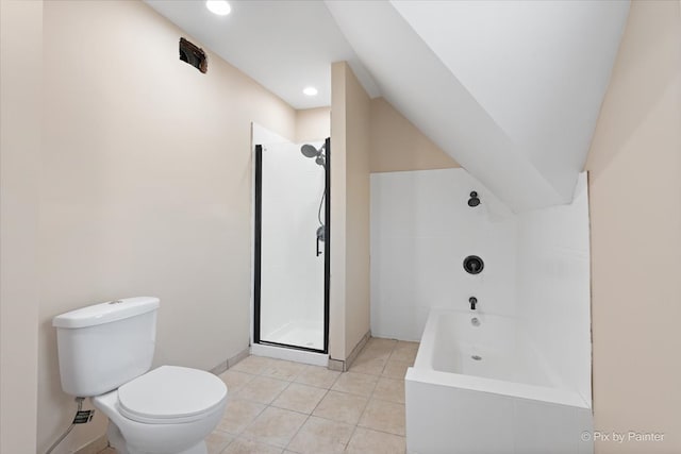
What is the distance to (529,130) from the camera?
3.88 feet

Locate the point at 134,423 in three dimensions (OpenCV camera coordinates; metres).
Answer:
(-0.82, 0.79, 1.23)

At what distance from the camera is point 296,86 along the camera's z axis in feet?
9.75

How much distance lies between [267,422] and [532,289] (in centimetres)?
193

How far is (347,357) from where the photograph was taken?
8.22 ft

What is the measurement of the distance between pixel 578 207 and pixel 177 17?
2.53m

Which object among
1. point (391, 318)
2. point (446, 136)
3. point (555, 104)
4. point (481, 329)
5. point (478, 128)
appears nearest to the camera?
point (555, 104)

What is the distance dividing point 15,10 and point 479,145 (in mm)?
1911

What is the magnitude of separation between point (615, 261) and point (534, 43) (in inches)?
30.2

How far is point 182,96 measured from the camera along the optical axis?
209 centimetres

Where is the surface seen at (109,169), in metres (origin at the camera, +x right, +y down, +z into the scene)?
(-1.24, -0.31, 1.64)

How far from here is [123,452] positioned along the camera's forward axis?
4.66ft

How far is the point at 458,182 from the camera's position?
2912mm

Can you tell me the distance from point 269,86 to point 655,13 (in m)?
2.73

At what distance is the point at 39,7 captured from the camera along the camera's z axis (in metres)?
1.05

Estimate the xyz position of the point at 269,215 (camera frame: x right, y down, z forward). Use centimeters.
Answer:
(-68, -11, 296)

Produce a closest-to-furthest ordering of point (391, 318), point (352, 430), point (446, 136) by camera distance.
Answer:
point (352, 430)
point (446, 136)
point (391, 318)

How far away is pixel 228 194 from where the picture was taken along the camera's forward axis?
251cm

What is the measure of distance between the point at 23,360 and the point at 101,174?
3.12 ft

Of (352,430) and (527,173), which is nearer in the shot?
(527,173)

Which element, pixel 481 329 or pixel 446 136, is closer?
pixel 446 136

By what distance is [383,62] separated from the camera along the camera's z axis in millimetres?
1755

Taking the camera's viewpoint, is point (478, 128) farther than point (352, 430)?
No
